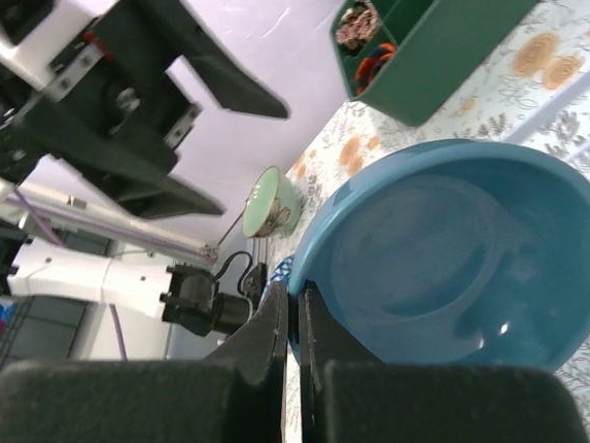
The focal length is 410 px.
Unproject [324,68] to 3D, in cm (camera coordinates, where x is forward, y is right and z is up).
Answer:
(66.1, 4.8, 24.7)

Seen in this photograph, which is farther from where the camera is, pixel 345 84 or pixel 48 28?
pixel 345 84

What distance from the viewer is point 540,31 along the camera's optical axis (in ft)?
1.15

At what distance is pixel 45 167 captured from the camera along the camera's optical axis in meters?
0.79

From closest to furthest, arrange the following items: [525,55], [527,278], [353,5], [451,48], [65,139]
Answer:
[527,278]
[65,139]
[525,55]
[451,48]
[353,5]

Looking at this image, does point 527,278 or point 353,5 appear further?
point 353,5

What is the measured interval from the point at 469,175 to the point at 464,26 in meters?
0.28

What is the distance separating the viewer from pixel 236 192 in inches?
34.12

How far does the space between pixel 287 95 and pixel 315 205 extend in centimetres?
21.7

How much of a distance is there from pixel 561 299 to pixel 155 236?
2.877 feet

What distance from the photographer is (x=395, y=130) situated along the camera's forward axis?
490 mm

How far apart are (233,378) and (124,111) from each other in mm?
288

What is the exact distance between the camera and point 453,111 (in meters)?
0.41

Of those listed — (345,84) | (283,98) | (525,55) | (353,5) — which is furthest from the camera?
(283,98)

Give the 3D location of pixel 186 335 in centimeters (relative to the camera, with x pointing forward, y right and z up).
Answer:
(95.3, -25.7, -27.1)

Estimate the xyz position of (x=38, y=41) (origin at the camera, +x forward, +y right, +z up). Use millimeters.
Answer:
(239, -150, 105)

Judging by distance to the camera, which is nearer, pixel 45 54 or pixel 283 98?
pixel 45 54

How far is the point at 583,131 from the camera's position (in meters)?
0.28

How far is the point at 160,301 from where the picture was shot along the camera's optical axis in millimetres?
549

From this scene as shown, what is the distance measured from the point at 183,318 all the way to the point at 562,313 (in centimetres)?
50.0

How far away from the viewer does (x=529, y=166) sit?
126 millimetres

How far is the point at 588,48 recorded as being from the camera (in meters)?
0.30

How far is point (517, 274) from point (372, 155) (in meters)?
0.36
